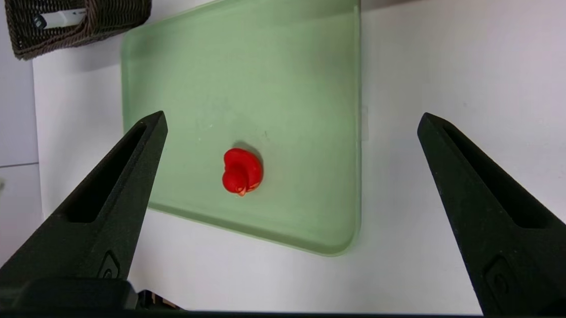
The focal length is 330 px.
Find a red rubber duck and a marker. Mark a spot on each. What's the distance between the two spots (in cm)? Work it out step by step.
Red rubber duck: at (243, 167), depth ≈ 35.0 cm
Marker: at (68, 17), depth ≈ 37.3 cm
Offset in the image plane ≈ 26.3 cm
Depth offset = 37.3 - 35.0 = 2.3 cm
Straight-line distance = √(offset in the image plane² + depth offset²) = √(26.3² + 2.3²) = 26.4 cm
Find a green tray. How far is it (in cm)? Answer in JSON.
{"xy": [243, 65], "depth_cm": 37.0}
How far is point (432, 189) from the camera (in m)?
0.260
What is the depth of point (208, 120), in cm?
41.0
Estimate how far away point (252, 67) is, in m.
0.363
